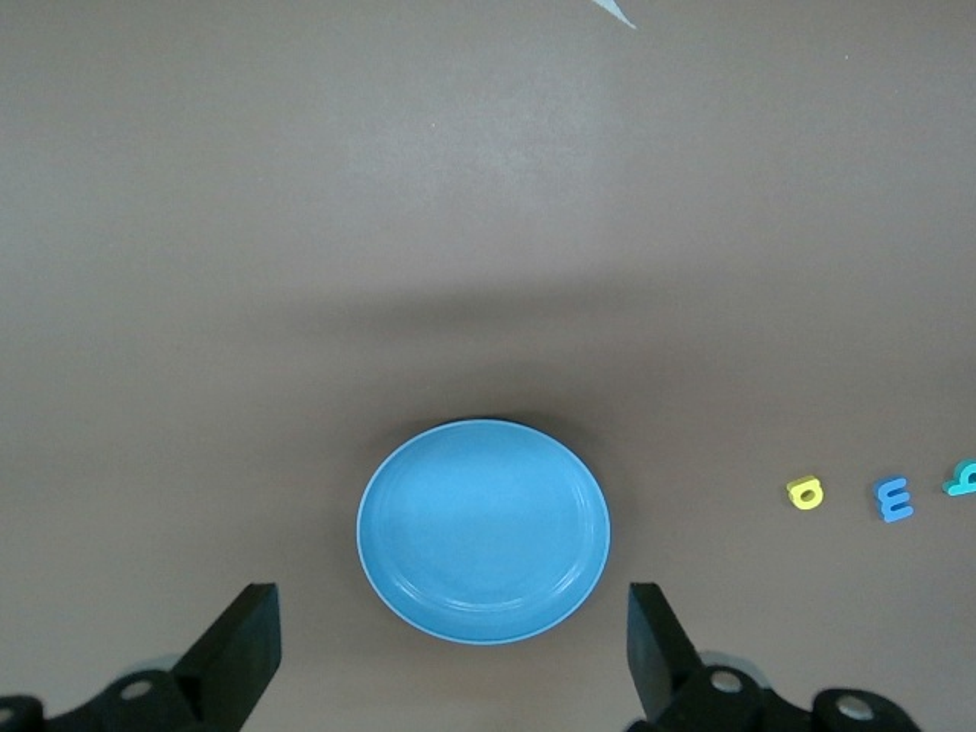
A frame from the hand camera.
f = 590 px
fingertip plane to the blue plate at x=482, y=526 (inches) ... 12.1
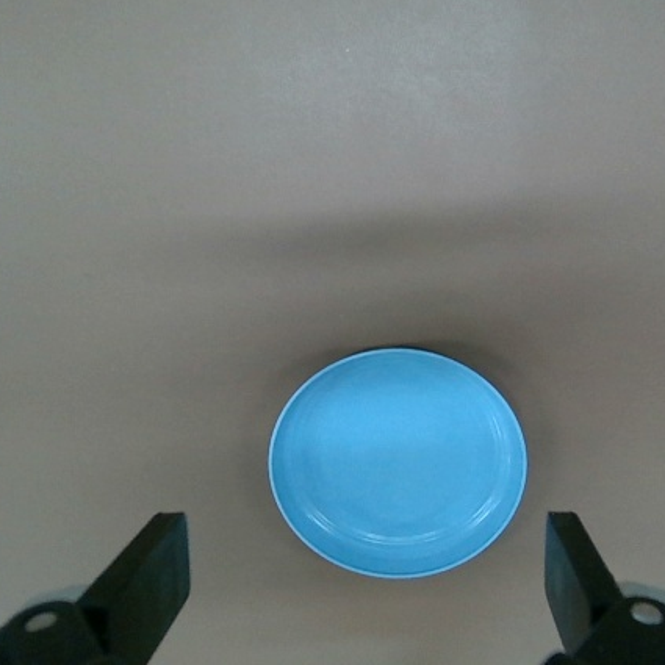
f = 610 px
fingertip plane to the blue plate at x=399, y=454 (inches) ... 12.2
